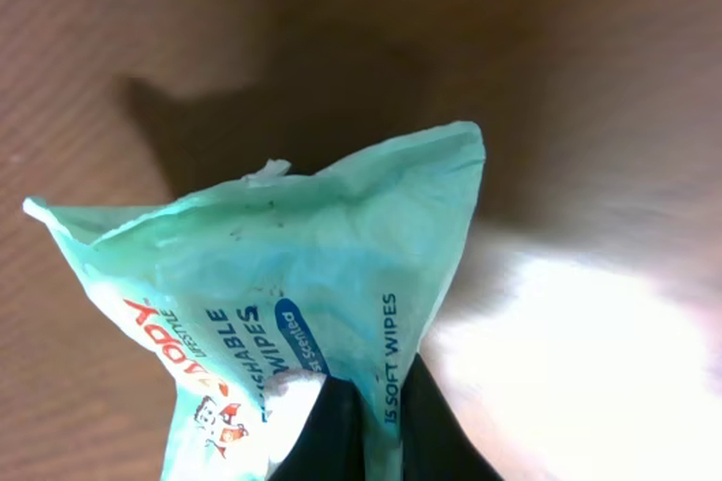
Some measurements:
Prompt: Distance and direction, both horizontal and vertical, from the gripper's aim to the pale green packet?
Response: Left by 0.7 in / up by 1.1 in

